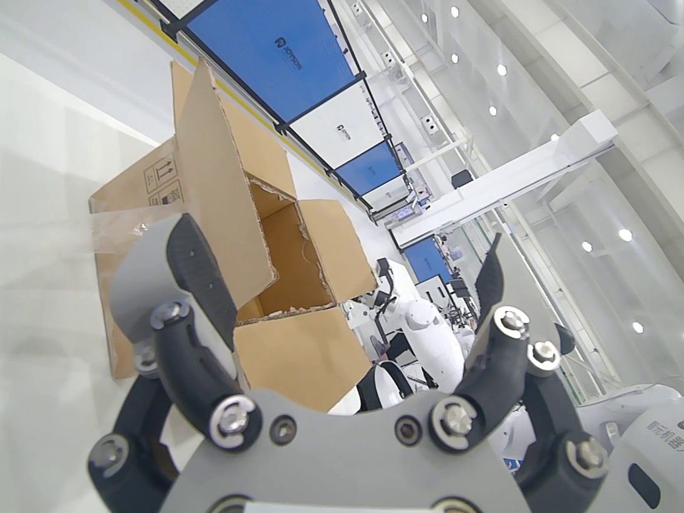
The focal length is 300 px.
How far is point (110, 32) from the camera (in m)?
1.51
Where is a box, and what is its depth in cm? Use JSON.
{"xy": [291, 258], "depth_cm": 54.9}
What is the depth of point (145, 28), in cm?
183.2
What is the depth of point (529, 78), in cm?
549.7
